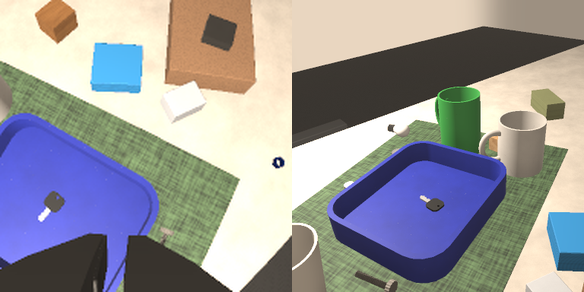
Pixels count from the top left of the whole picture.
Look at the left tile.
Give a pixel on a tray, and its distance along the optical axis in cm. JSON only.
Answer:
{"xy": [25, 185], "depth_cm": 41.5}

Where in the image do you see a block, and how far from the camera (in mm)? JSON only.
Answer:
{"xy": [182, 101], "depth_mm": 425}

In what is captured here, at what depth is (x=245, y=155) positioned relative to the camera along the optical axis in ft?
1.492

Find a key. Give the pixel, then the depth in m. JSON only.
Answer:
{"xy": [52, 204], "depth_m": 0.410}

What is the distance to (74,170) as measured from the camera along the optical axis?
1.396 ft

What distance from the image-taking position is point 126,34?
1.579ft

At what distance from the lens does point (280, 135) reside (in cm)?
46.7
